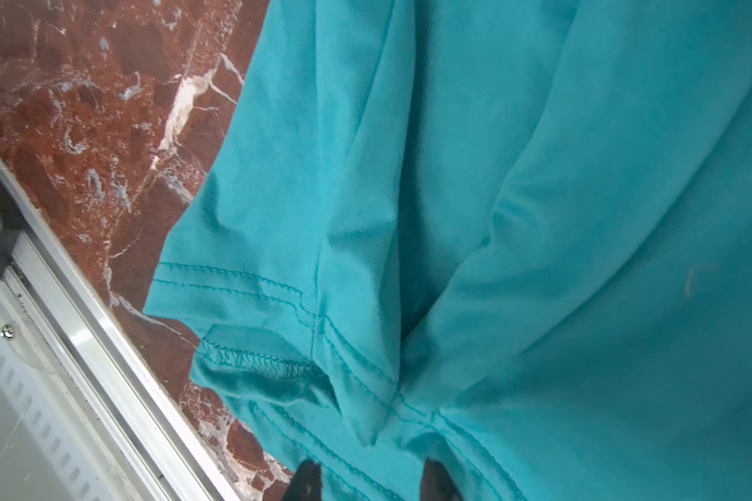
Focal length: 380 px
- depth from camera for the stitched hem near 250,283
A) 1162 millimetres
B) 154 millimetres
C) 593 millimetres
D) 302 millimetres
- B
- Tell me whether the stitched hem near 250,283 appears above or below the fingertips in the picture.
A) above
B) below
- A
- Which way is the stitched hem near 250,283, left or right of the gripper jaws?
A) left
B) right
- A
